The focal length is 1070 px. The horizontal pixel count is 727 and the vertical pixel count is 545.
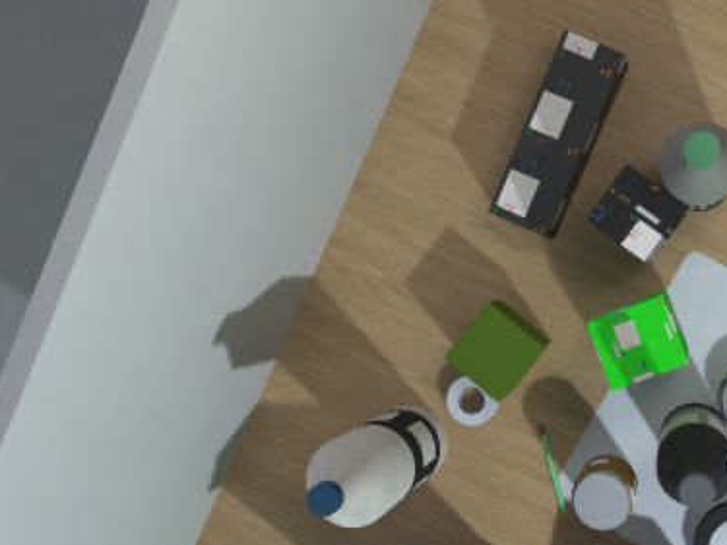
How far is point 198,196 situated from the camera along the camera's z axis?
3.021 feet

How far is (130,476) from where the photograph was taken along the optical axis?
1051 millimetres

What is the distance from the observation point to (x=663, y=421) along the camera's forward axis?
3.767ft

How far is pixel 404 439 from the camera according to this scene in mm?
1089

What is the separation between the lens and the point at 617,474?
3.596 feet

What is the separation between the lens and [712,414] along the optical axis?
109.0 cm

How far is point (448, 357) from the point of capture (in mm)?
1153

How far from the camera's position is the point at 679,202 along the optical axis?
97.3 centimetres

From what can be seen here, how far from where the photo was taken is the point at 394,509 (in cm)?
125.2
